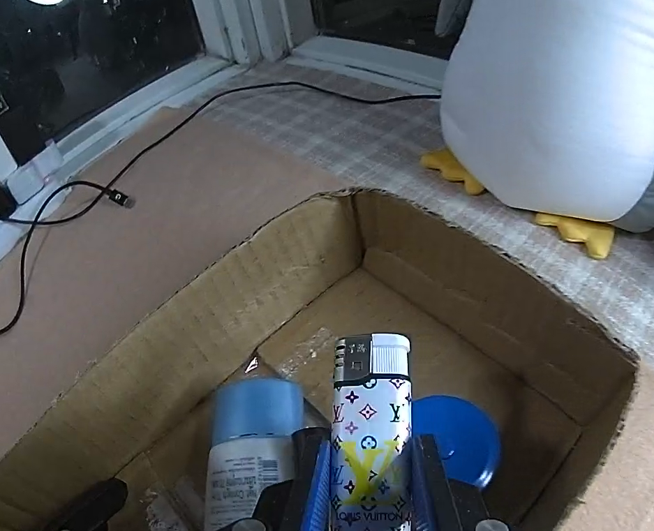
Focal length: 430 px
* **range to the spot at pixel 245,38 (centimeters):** 51.9
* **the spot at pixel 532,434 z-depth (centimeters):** 16.7
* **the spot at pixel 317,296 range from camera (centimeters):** 24.2
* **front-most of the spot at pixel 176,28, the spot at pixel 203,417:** spot at pixel 203,417
